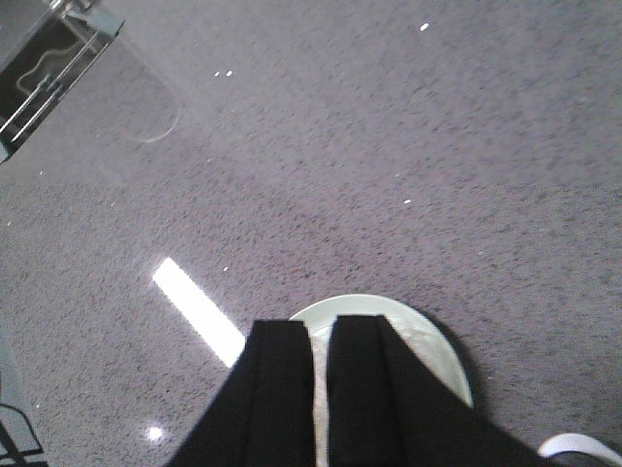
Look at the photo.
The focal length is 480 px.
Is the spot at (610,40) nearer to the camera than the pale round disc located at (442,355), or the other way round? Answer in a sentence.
The pale round disc located at (442,355) is closer to the camera.
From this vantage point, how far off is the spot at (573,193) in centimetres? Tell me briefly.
Depth: 34.8 cm.
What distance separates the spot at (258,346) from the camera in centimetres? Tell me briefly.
9.3 cm from the camera.
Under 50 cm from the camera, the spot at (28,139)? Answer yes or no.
No
